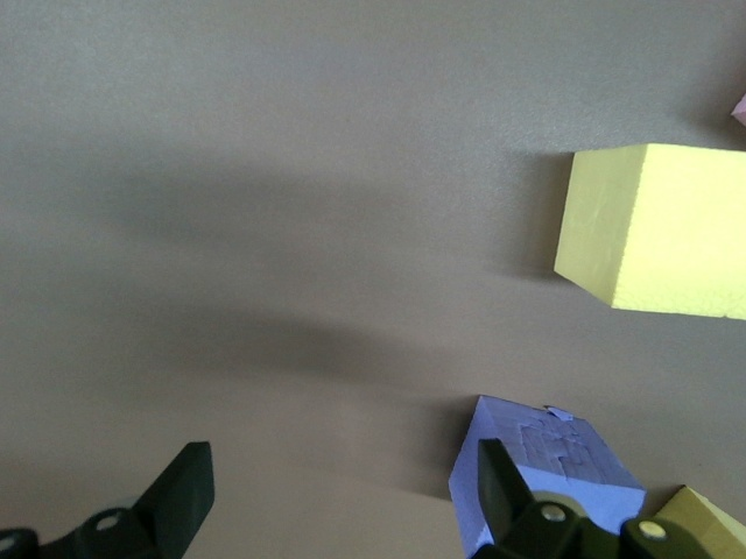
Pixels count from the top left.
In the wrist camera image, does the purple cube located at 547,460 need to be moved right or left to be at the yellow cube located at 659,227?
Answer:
Right.
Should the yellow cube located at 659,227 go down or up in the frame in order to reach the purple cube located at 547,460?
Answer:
Down.
